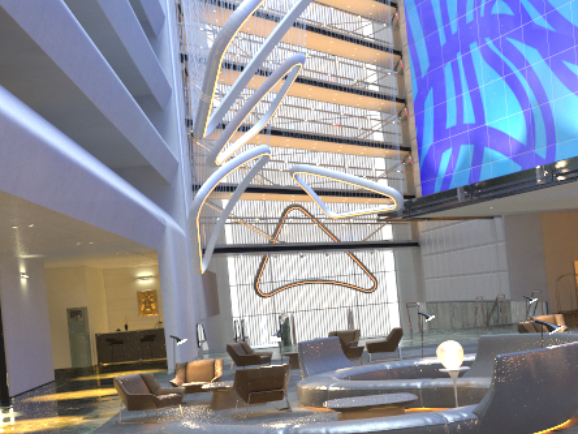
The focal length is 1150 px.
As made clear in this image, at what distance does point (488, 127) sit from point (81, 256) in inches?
552

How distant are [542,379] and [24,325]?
19781mm

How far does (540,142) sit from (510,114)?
6.63 feet

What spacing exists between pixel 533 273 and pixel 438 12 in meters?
12.6

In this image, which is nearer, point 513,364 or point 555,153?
point 513,364

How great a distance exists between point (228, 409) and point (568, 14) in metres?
18.7

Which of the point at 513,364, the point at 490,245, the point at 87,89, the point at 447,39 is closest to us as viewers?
the point at 513,364

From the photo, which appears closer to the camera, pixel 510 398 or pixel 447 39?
pixel 510 398

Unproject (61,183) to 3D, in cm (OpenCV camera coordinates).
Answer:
(-345, -50, 1774)

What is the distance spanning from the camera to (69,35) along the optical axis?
774 inches

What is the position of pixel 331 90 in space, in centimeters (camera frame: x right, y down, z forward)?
(207, -609, 5629)

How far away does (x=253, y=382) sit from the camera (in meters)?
17.7

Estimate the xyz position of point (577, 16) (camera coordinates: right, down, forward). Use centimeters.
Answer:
(813, -563, 3260)

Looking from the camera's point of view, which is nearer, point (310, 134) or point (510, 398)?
point (510, 398)

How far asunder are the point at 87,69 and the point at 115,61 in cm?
1325

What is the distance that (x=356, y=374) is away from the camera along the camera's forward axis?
20027mm

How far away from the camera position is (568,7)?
33003 mm

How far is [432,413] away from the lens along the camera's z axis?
12.3 metres

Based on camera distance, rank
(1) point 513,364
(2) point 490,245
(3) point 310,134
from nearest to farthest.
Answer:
1. (1) point 513,364
2. (2) point 490,245
3. (3) point 310,134

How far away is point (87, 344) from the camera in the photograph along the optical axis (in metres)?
39.6

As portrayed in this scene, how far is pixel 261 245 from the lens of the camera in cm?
4925

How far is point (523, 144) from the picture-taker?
1409 inches

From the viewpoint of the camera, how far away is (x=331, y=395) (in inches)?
684
